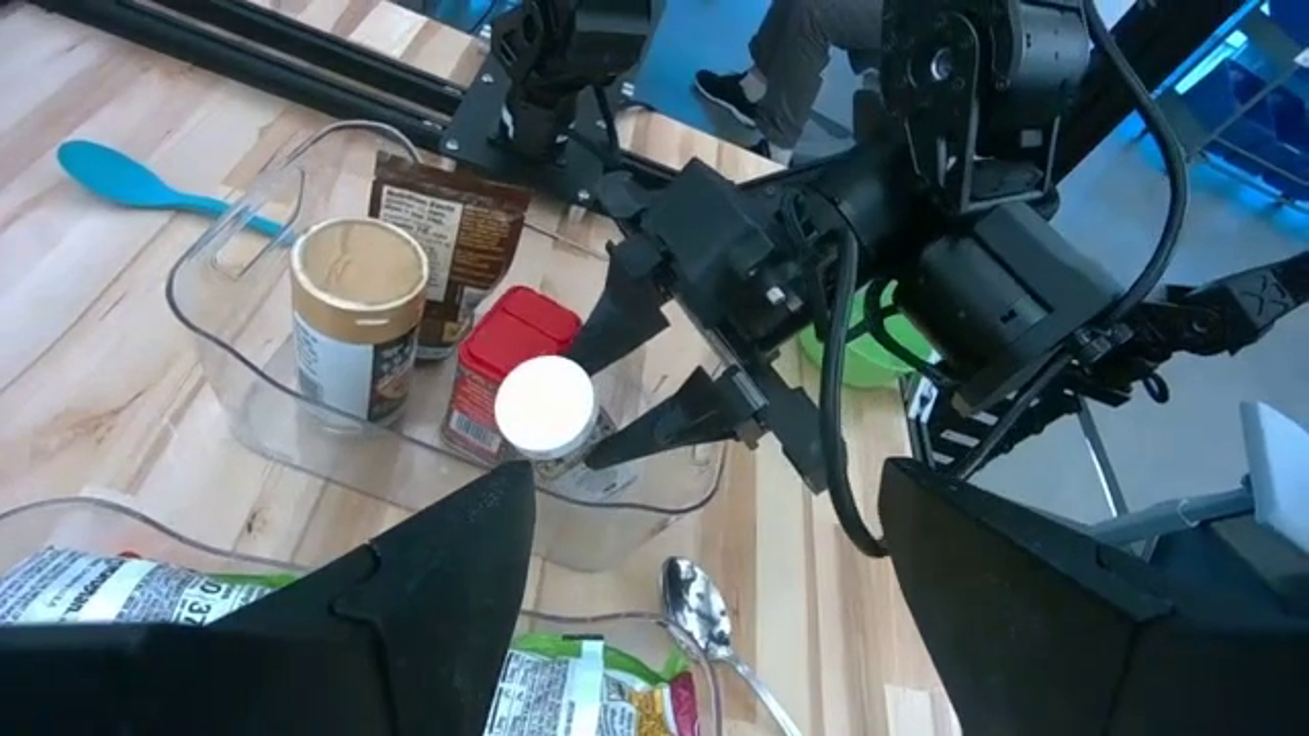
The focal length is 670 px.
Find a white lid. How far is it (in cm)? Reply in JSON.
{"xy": [547, 409], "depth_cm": 27.9}
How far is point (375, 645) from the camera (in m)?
0.06
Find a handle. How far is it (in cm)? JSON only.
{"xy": [765, 696], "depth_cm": 36.6}
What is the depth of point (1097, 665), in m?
0.06
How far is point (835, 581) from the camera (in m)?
0.43
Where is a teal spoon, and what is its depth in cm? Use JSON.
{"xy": [103, 166], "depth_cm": 39.6}
